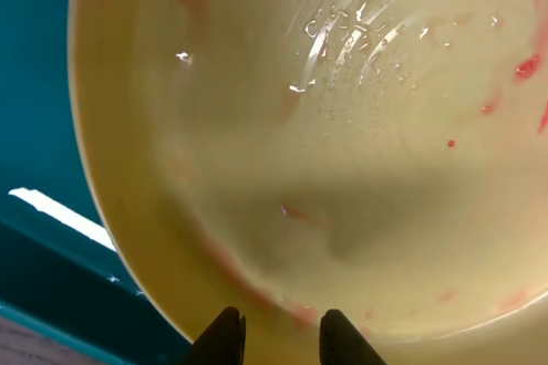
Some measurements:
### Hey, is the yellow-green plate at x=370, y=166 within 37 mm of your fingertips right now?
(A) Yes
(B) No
B

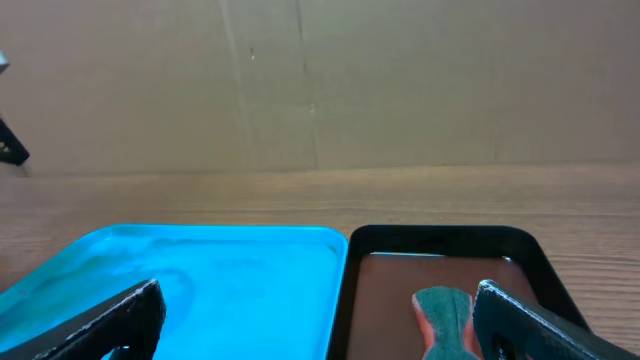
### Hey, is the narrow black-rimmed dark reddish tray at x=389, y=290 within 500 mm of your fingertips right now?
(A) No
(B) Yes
B

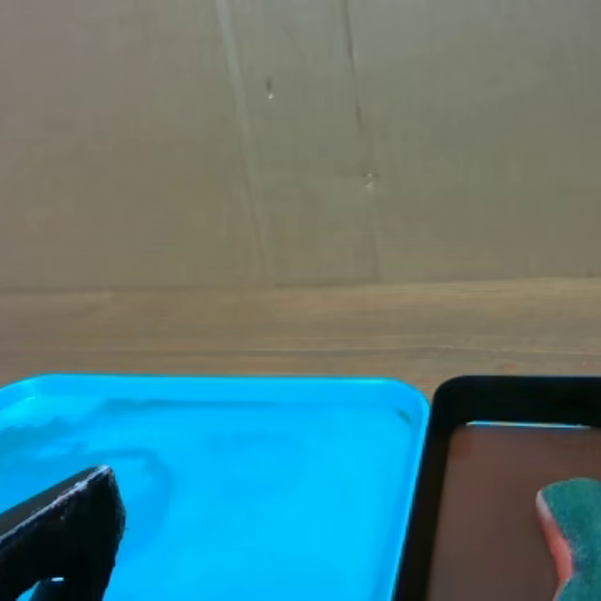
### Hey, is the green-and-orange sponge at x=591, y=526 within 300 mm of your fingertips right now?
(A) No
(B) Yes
B

